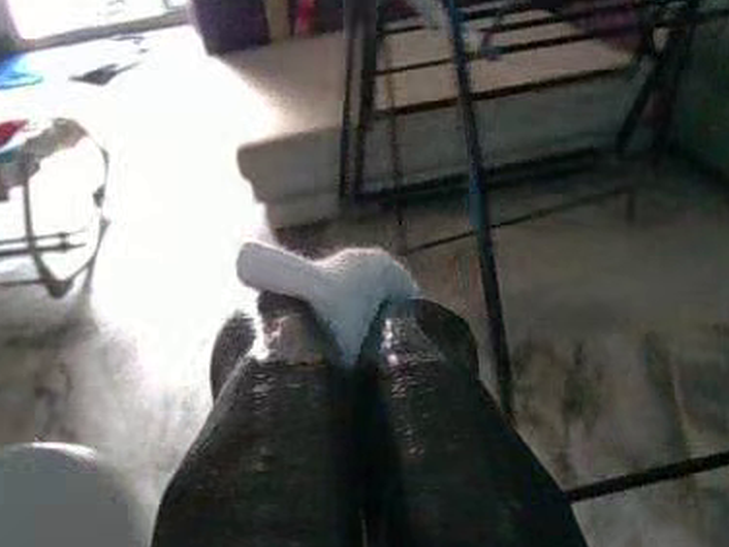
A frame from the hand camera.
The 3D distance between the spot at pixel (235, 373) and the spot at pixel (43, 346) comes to 1.246 m.
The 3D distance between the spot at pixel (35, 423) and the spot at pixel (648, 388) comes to 0.827 m.
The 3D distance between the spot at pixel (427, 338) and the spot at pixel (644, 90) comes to 1.426 m.
